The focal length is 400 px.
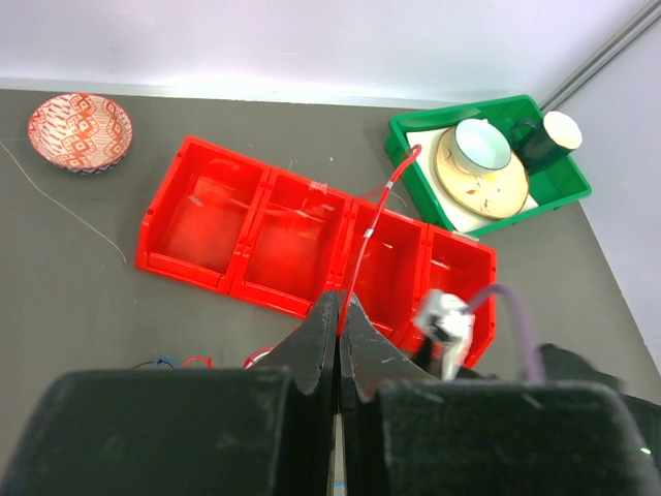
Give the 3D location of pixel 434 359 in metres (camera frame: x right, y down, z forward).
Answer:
(0.101, 0.113, 0.411)

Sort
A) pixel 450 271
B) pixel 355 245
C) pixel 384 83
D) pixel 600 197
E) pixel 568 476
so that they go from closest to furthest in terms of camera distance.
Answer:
pixel 568 476 → pixel 355 245 → pixel 450 271 → pixel 384 83 → pixel 600 197

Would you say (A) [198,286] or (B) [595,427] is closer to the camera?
(B) [595,427]

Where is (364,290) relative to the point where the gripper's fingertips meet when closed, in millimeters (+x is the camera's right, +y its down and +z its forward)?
(42, 44, 462)

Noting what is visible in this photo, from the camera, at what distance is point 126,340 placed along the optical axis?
490 mm

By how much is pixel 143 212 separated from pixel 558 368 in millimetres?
525

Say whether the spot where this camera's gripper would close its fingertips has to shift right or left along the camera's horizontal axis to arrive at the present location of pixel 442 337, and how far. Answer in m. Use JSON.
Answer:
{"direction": "right", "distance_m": 0.092}

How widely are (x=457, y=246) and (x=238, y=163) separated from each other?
346 mm

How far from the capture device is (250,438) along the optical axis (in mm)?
31

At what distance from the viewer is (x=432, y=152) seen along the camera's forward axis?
2.411 ft

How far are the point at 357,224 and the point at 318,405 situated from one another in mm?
574

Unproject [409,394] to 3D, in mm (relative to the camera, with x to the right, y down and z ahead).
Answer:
(6, 12, 33)

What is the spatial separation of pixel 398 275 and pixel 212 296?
273mm

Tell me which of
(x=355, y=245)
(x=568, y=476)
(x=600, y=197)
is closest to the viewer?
(x=568, y=476)

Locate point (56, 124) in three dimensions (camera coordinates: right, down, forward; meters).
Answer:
(-0.373, -0.166, 0.533)

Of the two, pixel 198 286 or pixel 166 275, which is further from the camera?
pixel 198 286

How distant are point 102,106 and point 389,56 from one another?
471mm

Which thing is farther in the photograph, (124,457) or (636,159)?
(636,159)

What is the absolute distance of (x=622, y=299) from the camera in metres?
0.786

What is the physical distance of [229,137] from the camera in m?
0.649

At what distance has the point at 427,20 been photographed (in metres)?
0.658

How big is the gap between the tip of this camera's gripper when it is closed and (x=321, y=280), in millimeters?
398

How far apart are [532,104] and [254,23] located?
0.584 m

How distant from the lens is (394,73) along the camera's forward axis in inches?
29.79

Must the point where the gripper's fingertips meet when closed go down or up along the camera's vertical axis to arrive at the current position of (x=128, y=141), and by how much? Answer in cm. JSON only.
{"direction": "up", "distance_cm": 16.2}

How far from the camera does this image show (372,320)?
1.956ft

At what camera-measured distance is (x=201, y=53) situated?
62.3cm
